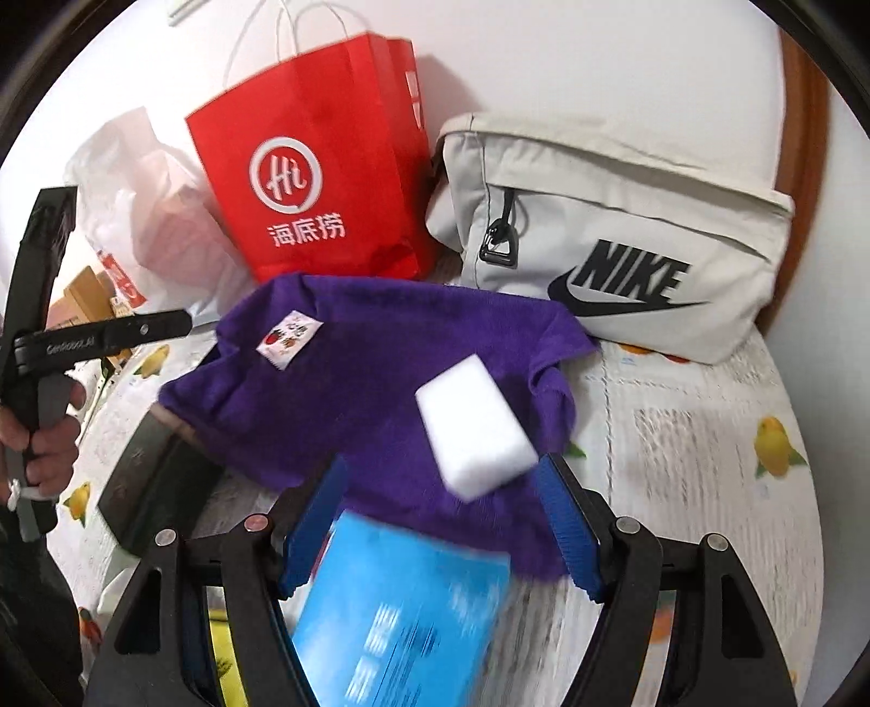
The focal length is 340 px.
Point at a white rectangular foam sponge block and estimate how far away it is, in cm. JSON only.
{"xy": [476, 427], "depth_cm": 18.5}
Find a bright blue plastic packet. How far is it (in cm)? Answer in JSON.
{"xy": [402, 614], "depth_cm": 11.4}
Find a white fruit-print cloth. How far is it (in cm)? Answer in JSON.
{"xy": [707, 462], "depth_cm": 18.9}
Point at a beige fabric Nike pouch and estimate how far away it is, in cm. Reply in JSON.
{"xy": [614, 239], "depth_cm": 21.0}
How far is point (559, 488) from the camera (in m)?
0.092
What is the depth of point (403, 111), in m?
0.242
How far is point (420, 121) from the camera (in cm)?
28.6
